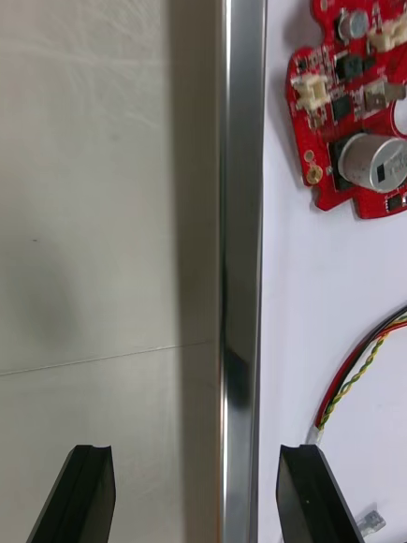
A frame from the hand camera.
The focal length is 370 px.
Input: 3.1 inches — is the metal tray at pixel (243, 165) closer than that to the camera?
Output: no
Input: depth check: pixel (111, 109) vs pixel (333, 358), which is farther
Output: pixel (333, 358)
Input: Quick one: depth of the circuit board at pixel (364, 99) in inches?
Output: approximately 4.9 inches
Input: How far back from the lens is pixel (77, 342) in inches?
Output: approximately 4.9 inches
